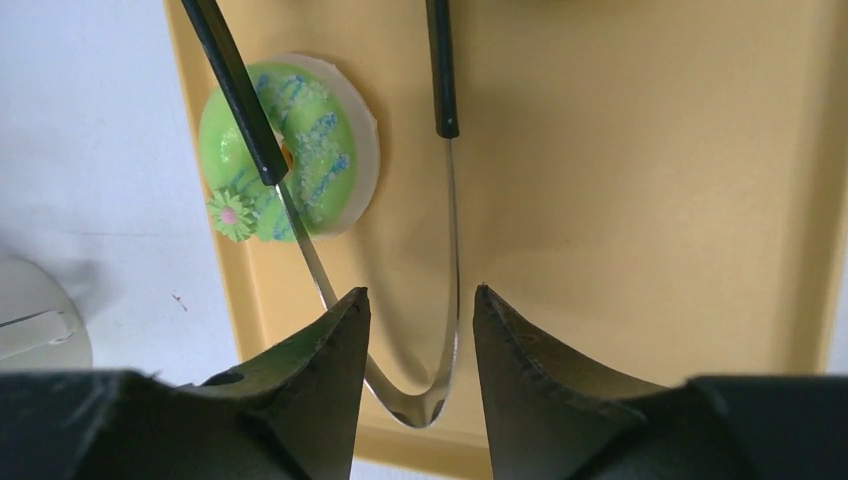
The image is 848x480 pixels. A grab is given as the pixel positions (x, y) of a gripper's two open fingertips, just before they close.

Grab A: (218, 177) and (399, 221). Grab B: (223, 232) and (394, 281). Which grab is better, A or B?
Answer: A

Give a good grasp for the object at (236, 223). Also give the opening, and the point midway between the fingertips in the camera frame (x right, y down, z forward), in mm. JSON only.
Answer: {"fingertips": [[282, 22], [317, 260]], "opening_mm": 87, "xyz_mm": [-46, -35, 161]}

